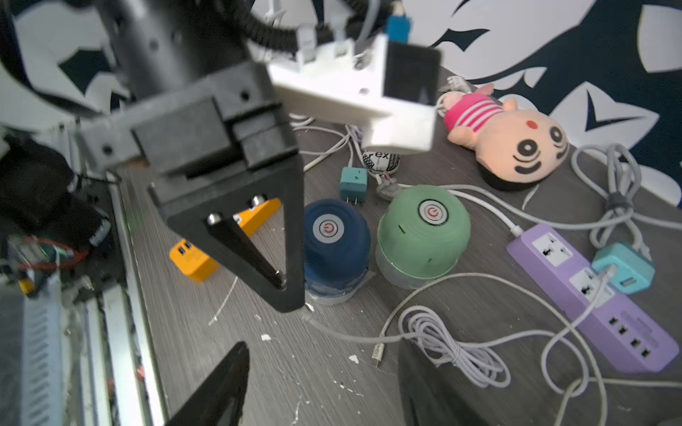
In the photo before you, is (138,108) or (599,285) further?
(599,285)

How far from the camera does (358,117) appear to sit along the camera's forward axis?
119 mm

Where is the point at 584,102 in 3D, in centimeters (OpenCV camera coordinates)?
(44.5, -18.3, 41.4)

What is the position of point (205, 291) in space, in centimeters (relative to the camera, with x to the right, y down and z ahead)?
(-16.3, 9.5, 31.8)

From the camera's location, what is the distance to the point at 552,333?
0.883ft

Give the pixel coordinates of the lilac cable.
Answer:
(454, 343)

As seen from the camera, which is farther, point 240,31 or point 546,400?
point 546,400

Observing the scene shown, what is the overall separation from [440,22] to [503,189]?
41.1 centimetres

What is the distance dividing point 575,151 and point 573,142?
63mm

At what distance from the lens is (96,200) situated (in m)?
0.392

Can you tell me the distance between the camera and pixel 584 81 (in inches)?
15.89

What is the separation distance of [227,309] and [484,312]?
1.034ft

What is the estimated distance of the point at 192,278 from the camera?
30.7 cm

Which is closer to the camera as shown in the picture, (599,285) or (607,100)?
(599,285)

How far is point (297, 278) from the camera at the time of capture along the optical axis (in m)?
0.129

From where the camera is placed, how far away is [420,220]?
225 millimetres

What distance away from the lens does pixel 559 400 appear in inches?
9.45

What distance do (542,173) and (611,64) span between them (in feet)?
0.787
